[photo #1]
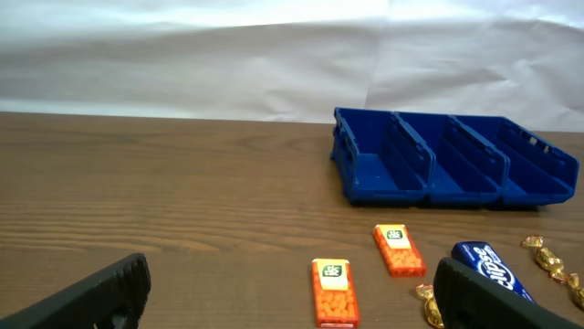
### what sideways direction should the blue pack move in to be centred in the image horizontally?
left

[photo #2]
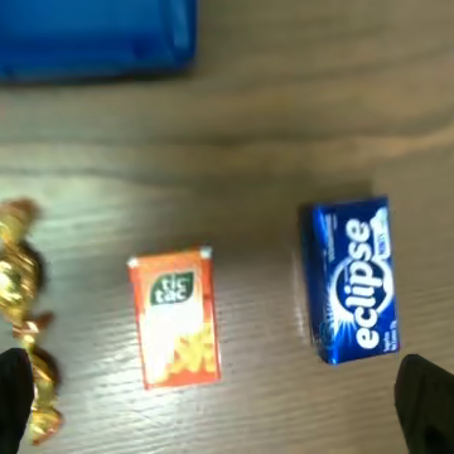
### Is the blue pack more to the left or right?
right

